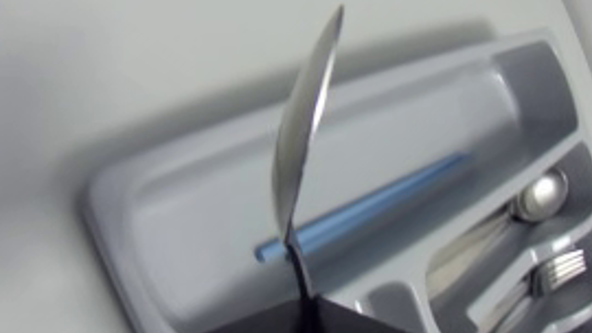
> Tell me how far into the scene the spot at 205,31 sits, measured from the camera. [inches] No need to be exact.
10
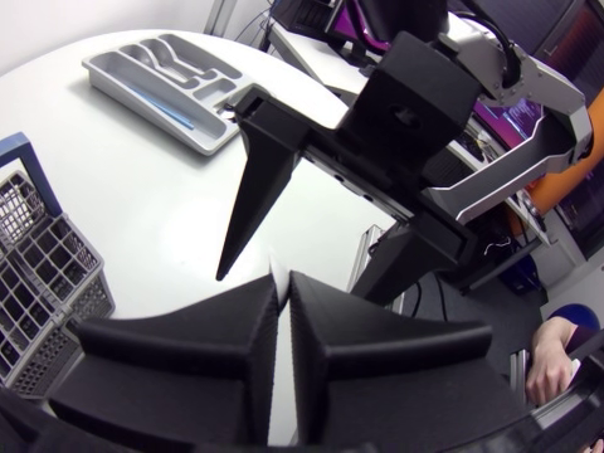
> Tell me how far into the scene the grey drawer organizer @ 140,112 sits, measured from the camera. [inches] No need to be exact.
16
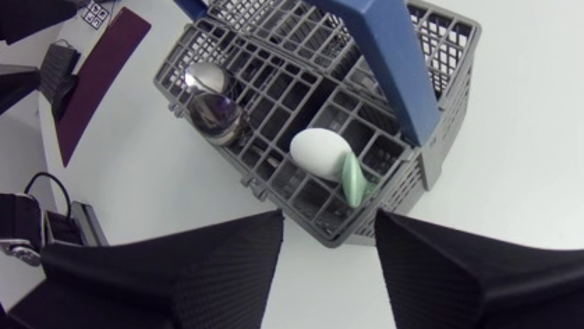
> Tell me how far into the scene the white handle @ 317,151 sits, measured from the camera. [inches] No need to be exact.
5
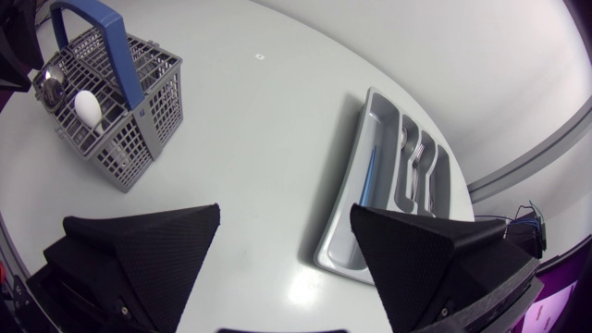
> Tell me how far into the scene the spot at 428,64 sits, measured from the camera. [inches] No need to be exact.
20
